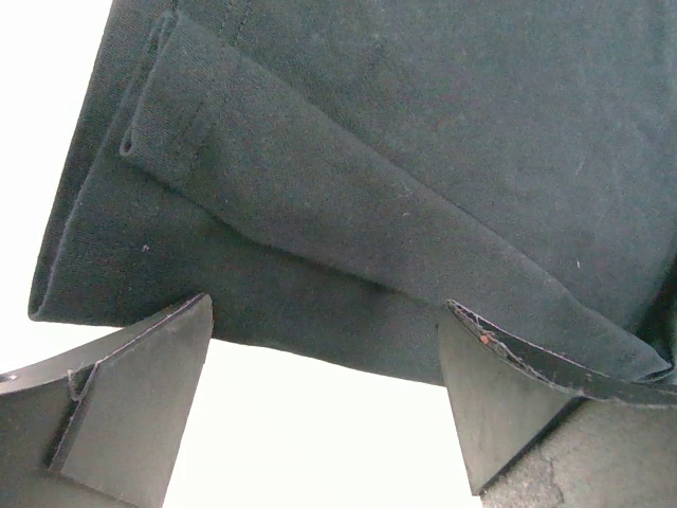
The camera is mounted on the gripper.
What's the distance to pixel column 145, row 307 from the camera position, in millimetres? 139 mm
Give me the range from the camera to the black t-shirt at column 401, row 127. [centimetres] 16.3 cm
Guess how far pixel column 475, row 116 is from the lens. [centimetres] 17.7 cm
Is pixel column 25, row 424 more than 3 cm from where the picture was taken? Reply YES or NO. YES
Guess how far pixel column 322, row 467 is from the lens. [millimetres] 210 mm
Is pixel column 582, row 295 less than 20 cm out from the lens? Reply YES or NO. NO
